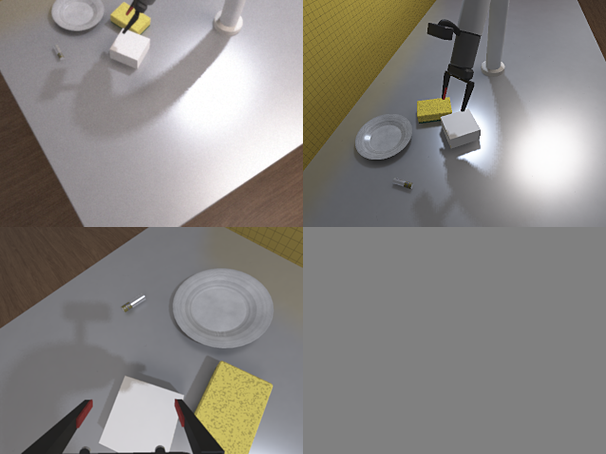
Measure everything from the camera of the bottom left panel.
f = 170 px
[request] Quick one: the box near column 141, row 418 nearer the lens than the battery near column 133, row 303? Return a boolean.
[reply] true
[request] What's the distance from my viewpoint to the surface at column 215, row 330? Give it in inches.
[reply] I'd say 11.3 in.
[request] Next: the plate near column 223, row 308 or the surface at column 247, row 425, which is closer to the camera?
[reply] It looks like the surface at column 247, row 425 is nearer.
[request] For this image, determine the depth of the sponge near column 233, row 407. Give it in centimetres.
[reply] Roughly 21.1 cm.
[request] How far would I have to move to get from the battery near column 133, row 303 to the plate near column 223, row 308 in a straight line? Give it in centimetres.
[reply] Roughly 16.6 cm.
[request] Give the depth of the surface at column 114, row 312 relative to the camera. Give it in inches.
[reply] Estimated at 13.5 in.
